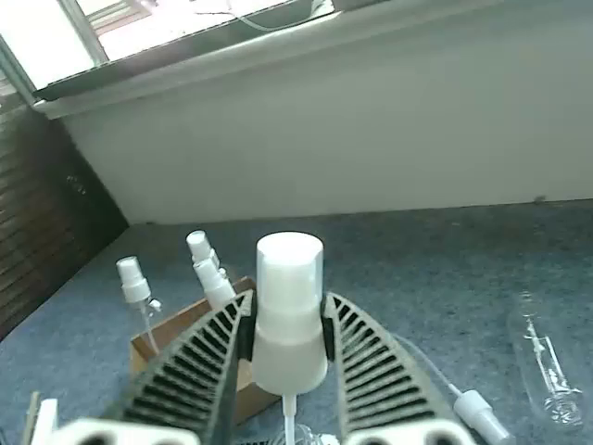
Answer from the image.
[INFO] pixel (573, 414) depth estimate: 11.7 inches.
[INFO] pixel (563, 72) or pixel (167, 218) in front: Pixel (563, 72).
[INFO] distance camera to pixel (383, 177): 22.0 inches.
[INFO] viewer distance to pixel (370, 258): 20.1 inches.
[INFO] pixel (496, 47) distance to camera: 16.5 inches.
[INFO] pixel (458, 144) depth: 19.4 inches.
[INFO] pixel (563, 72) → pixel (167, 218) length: 25.5 inches.
